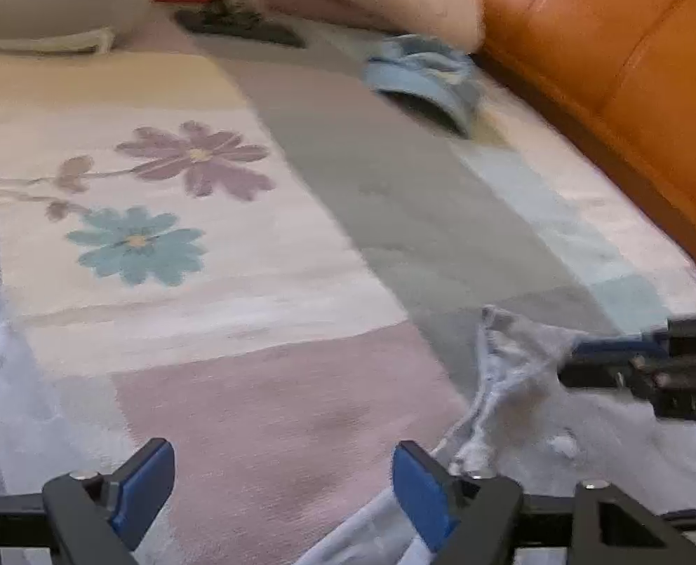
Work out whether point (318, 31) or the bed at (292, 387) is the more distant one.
Point (318, 31).
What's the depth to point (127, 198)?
0.284 metres.
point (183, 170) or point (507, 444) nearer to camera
Point (507, 444).
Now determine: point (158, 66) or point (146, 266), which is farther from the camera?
Point (158, 66).
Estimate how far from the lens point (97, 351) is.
0.200 metres.
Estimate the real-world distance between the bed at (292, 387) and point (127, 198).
0.151 metres.
